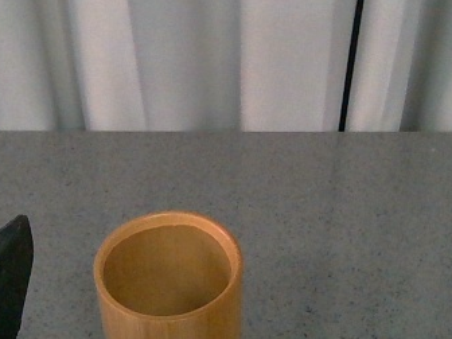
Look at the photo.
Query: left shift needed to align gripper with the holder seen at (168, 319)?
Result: yes
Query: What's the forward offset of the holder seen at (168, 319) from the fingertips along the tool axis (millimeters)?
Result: 101
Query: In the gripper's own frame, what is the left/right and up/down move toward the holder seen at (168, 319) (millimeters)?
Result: left 23, down 151
